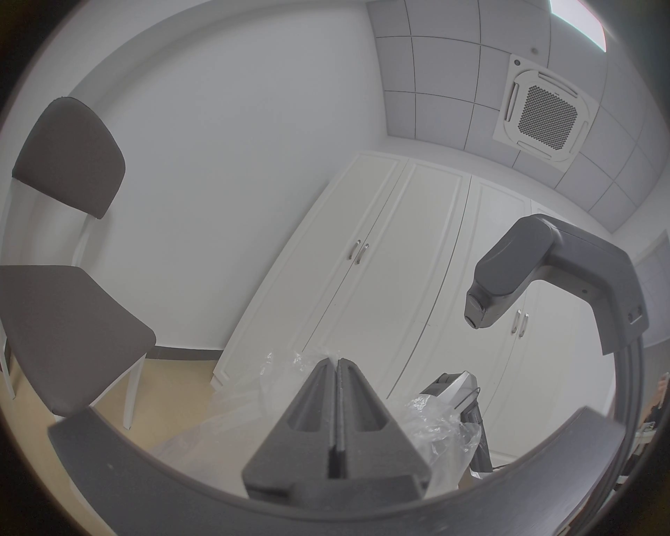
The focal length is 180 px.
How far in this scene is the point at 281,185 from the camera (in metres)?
1.008

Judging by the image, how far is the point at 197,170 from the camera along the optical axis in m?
0.587

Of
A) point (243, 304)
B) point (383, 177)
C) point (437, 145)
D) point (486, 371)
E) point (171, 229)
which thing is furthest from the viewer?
point (437, 145)

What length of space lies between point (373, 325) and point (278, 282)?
515 millimetres

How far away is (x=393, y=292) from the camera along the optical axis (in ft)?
2.406

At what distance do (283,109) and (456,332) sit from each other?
1.357 metres

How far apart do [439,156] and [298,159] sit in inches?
58.63

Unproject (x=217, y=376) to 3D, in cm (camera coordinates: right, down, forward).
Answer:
(-65.7, 60.0, 80.3)

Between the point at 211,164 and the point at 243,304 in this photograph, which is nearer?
the point at 211,164

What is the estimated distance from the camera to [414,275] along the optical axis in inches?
28.85

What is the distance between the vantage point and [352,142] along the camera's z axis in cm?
138.7

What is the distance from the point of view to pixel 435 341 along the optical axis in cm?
61.5

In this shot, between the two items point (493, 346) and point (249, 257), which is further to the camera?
point (249, 257)

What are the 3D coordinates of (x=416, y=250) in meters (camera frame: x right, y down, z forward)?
(0.367, -0.083, 0.770)

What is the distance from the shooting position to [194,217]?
0.666 meters

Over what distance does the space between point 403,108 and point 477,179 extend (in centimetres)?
137.8

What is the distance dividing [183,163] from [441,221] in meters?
1.174

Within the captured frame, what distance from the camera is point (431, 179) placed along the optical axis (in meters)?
0.881

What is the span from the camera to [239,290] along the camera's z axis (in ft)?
3.492

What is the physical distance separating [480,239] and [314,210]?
0.883m

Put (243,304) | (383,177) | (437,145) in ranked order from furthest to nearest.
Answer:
(437,145) > (243,304) > (383,177)

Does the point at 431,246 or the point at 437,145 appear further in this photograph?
the point at 437,145

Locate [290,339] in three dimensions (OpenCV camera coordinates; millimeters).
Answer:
(-203, 325, 779)
